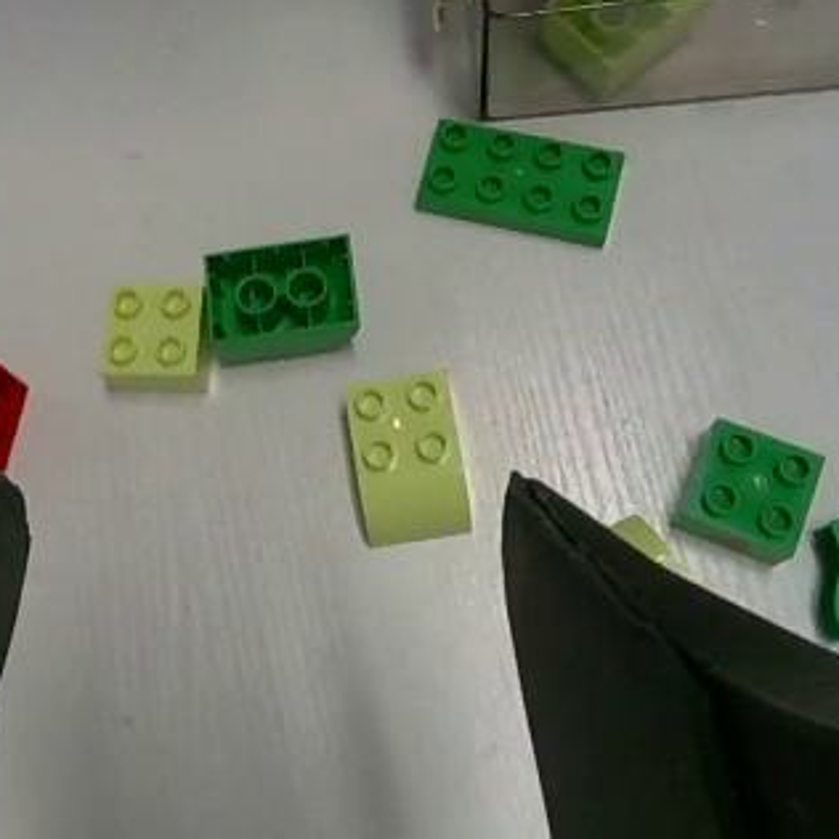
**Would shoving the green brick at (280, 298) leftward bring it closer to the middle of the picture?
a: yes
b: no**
b: no

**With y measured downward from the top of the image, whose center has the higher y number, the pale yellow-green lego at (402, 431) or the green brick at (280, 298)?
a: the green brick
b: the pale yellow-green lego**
b: the pale yellow-green lego

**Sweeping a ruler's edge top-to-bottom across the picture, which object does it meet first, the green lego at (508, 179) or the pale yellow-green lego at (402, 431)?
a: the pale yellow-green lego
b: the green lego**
b: the green lego

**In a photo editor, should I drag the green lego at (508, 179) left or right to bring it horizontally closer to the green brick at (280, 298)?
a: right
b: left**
b: left

